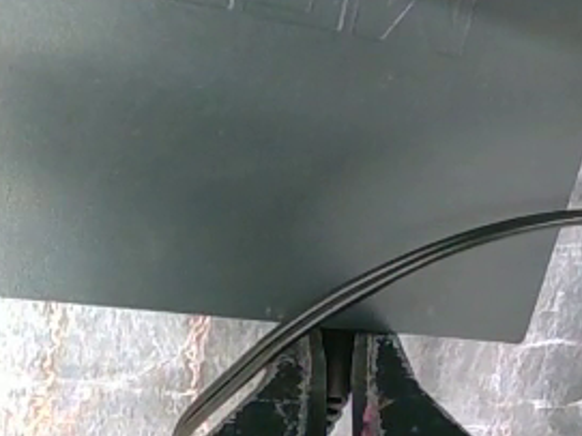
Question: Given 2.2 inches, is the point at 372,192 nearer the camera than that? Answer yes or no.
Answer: No

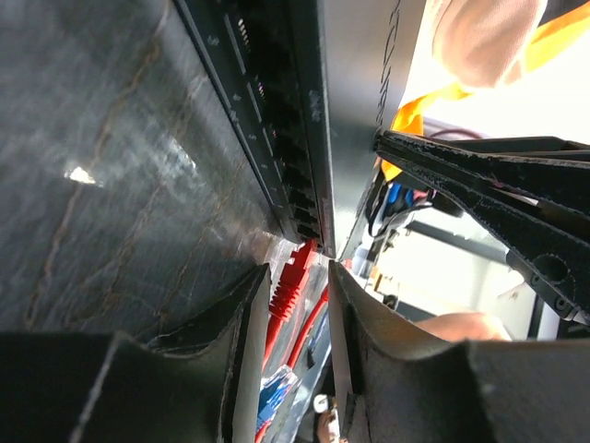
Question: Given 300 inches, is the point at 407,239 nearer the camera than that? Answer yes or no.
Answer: Yes

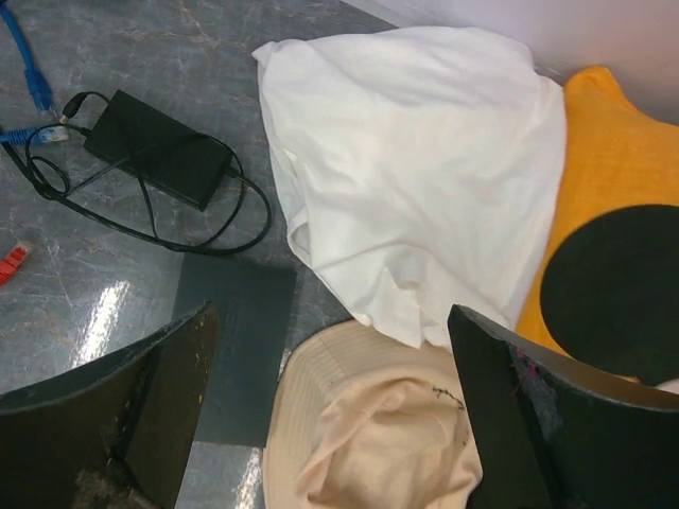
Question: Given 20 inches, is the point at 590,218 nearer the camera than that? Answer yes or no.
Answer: Yes

